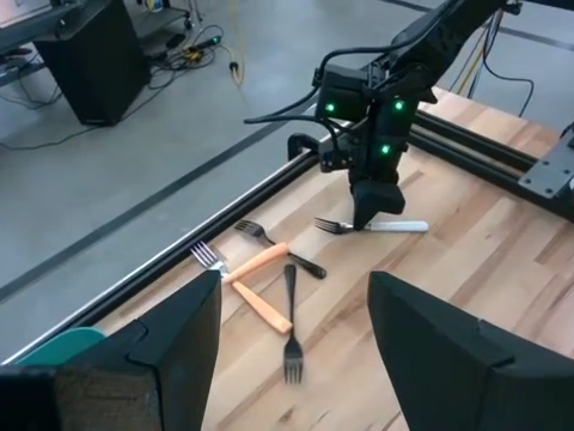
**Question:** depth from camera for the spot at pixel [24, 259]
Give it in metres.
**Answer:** The spot at pixel [24, 259] sits about 1.742 m away.

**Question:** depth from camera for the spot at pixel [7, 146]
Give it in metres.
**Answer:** The spot at pixel [7, 146] sits about 2.353 m away.

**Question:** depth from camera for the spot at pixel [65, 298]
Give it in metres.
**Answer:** The spot at pixel [65, 298] sits about 1.570 m away.

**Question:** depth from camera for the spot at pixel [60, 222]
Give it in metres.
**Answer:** The spot at pixel [60, 222] sits about 1.877 m away.

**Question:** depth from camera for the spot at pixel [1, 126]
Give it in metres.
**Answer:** The spot at pixel [1, 126] sits about 2.512 m away.

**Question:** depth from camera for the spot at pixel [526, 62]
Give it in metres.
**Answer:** The spot at pixel [526, 62] sits about 2.406 m away.

